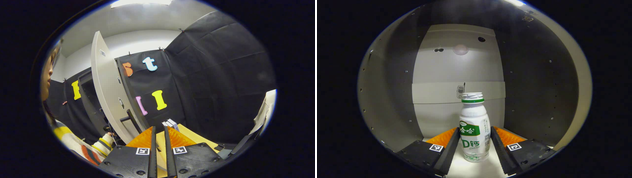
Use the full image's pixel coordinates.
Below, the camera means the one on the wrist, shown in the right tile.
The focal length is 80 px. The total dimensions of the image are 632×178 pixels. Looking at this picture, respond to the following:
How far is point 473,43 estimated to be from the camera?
293 millimetres

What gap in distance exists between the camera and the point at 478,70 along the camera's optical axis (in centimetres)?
29.3

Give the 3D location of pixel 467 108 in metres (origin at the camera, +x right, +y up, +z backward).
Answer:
(-0.010, -0.031, -0.114)

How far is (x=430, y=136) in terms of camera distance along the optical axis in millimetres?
231

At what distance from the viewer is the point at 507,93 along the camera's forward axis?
31.0 centimetres

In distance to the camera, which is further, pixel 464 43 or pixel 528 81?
pixel 464 43

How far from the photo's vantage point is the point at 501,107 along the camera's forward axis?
31.5 centimetres

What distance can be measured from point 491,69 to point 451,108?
0.23m

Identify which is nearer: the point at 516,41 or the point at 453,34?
the point at 516,41

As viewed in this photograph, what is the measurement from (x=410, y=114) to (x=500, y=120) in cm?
35.8

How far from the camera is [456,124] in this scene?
26.1 cm

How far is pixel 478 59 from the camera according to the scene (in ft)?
0.97

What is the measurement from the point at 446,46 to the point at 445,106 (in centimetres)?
26.6

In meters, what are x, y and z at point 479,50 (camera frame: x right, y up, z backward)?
(0.026, 0.188, -0.299)

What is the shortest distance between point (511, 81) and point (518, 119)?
0.560 feet

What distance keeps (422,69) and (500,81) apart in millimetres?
314

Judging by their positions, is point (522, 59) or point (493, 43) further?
point (493, 43)

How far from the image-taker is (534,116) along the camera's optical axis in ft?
0.57

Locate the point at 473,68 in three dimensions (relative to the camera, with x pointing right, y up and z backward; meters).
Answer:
(-0.002, 0.090, -0.287)

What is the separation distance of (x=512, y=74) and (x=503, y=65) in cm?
7.7

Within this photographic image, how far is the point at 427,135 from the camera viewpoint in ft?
0.74
